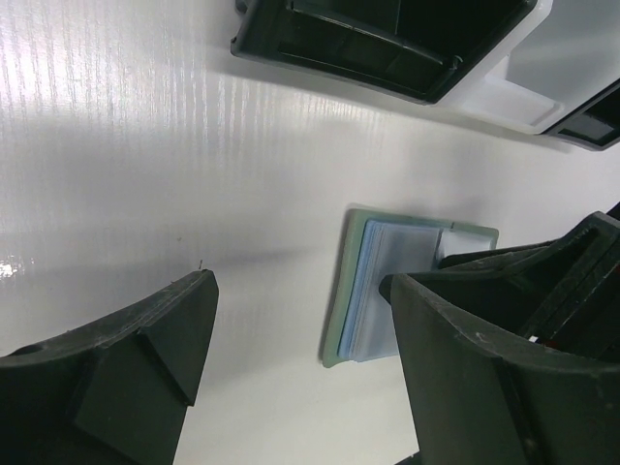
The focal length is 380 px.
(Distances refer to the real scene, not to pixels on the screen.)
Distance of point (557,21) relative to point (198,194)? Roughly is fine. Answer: around 274 mm
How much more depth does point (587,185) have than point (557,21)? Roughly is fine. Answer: around 150 mm
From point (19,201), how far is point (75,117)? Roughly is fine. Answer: around 38 mm
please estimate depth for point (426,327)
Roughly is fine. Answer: around 100 mm
